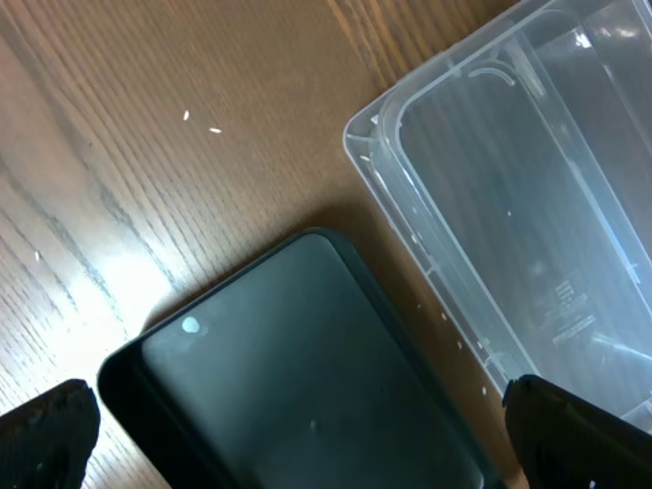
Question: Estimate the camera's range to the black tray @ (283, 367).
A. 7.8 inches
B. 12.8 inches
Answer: B

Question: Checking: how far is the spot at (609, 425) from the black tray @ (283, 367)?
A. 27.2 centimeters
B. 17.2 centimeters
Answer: A

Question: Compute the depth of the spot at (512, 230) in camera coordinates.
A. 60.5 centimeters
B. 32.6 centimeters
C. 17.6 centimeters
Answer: B

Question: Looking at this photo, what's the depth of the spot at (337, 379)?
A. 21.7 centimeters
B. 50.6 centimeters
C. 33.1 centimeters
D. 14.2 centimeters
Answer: C

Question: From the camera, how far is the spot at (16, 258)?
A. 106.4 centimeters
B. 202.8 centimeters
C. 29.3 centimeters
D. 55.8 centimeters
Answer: C

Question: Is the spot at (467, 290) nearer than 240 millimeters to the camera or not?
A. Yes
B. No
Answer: B

